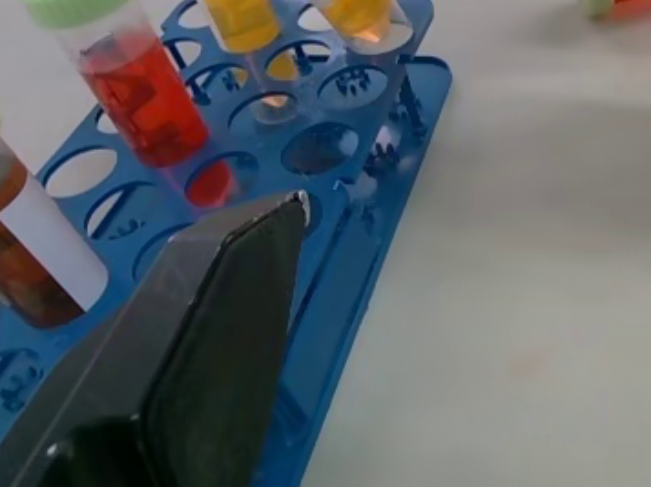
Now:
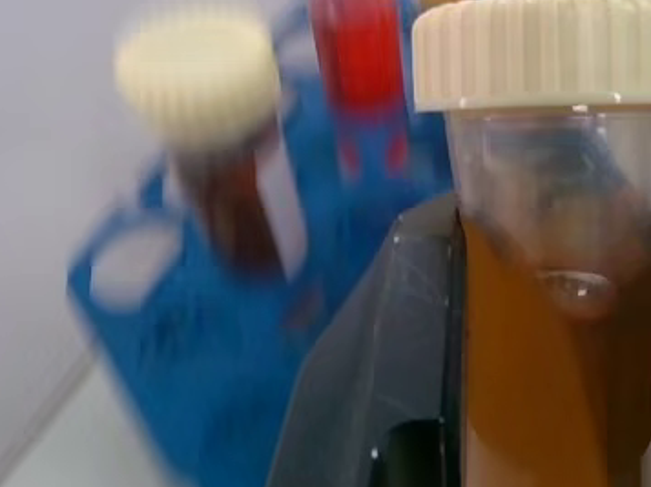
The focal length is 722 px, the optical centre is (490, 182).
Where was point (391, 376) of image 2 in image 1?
on the gripper
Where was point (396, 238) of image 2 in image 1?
on the gripper
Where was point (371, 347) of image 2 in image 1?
on the gripper
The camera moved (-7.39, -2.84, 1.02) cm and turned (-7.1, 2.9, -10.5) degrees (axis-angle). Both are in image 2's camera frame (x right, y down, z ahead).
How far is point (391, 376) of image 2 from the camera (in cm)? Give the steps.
Match in image 1: it moves with the camera, so can't triangulate
Estimated depth ≈ 6.2 cm
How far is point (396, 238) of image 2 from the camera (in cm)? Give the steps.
Match in image 1: it moves with the camera, so can't triangulate
Estimated depth ≈ 8.1 cm
